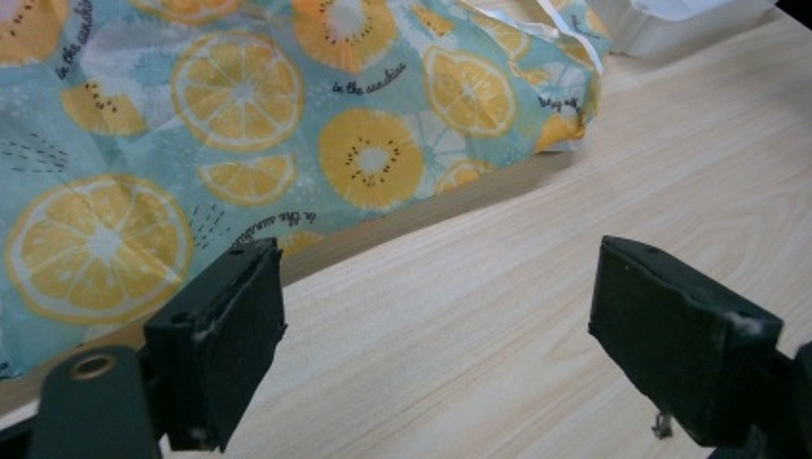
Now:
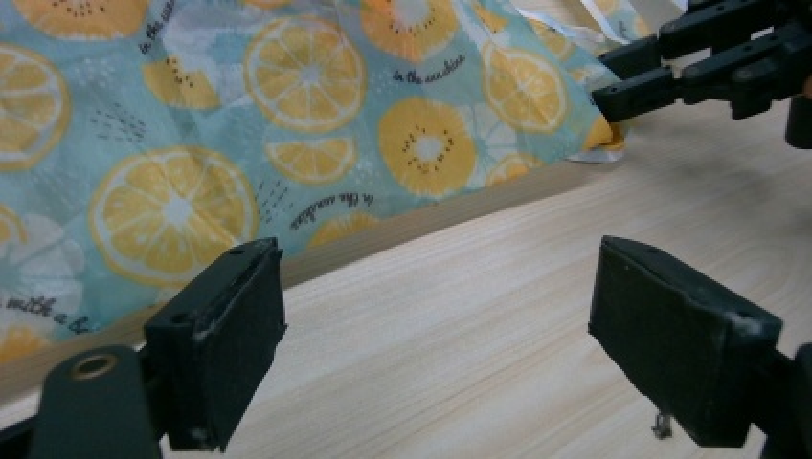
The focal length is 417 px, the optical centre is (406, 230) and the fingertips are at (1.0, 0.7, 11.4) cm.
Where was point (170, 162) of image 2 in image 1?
[95, 192]
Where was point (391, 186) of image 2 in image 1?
[335, 201]
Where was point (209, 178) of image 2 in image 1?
[139, 207]
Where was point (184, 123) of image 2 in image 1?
[109, 150]
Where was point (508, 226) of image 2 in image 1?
[462, 227]
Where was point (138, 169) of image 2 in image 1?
[60, 201]
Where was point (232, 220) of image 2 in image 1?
[165, 249]
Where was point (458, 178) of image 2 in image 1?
[406, 189]
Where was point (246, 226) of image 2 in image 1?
[180, 254]
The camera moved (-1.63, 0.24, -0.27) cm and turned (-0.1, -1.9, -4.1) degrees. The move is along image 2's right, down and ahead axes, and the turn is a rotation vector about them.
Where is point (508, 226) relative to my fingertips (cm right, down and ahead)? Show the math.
In image 1: (462, 227)
Lens distortion: small
With the camera's turn undone = (462, 227) rotated by (0.1, 1.9, 4.1) degrees = (476, 231)
Shift in x = 476 − 508 = -32 px
Pixels from centre = 476 − 406 = 70 px
Depth = (focal length × move right − pixels from centre × move ahead) ÷ shift = (417 × (-1.63) − 70 × (-0.27)) ÷ (-32) = (-679.71 − (-18.9)) ÷ (-32) = -660.81 ÷ (-32) = 20.7 cm
Right of the camera = (x − centre x) × depth ÷ focal length = (508 − 406) × 20.7 ÷ 417 = 5.1 cm
Down from the camera = (y − centre y) × depth ÷ focal length = (226 − 230) × 20.7 ÷ 417 = -0.2 cm
From the fingertips = (right, down, depth) − fingertips = (5.1, -0.2, 20.7) − (1.0, 0.7, 11.4) = (4.1, -0.9, 9.3) cm
Between the fingers? no
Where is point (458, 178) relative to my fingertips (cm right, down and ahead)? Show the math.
In image 1: (406, 189)
Lens distortion: small
With the camera's turn undone = (406, 189) rotated by (0.1, 1.9, 4.1) degrees = (423, 189)
Shift in x = 423 − 458 = -35 px
Pixels from centre = 423 − 406 = 17 px
Depth = (focal length × move right − pixels from centre × move ahead) ÷ shift = (417 × (-1.63) − 17 × (-0.27)) ÷ (-35) = (-679.71 − (-4.59)) ÷ (-35) = -675.12 ÷ (-35) = 19.3 cm
Right of the camera = (x − centre x) × depth ÷ focal length = (458 − 406) × 19.3 ÷ 417 = 2.4 cm
Down from the camera = (y − centre y) × depth ÷ focal length = (178 − 230) × 19.3 ÷ 417 = -2.4 cm
From the fingertips = (right, down, depth) − fingertips = (2.4, -2.4, 19.3) − (1.0, 0.7, 11.4) = (1.4, -3.1, 7.9) cm
Between the fingers? no
